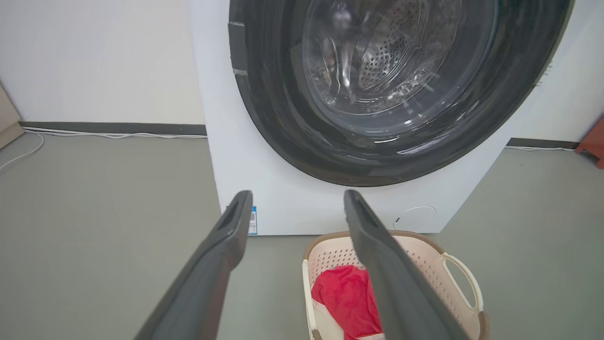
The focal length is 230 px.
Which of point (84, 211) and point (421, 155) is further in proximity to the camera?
point (84, 211)

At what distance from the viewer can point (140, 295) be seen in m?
0.530

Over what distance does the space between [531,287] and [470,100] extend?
591mm

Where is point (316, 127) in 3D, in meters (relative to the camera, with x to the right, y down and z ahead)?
(0.029, -0.098, 0.435)

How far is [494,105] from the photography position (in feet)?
1.381

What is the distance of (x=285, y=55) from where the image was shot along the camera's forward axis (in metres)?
0.350

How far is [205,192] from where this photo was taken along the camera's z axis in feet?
2.664

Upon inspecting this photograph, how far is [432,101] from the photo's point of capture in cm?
45.1

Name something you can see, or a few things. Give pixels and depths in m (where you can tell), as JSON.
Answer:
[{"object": "basket", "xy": [424, 264]}, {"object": "dark skirting board", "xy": [113, 127], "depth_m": 1.043}]

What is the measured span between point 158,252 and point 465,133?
2.590 feet

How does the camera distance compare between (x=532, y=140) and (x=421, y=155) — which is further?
(x=532, y=140)

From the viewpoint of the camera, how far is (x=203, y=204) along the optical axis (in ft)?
2.524

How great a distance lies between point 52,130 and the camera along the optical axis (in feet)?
3.259

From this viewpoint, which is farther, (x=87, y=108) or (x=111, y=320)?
(x=87, y=108)

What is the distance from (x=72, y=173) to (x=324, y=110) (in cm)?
97.2

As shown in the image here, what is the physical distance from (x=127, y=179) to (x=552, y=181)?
1858 mm

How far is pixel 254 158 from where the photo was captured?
48.8 cm

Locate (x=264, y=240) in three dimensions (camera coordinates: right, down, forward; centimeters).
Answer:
(-10.2, 17.1, 65.8)
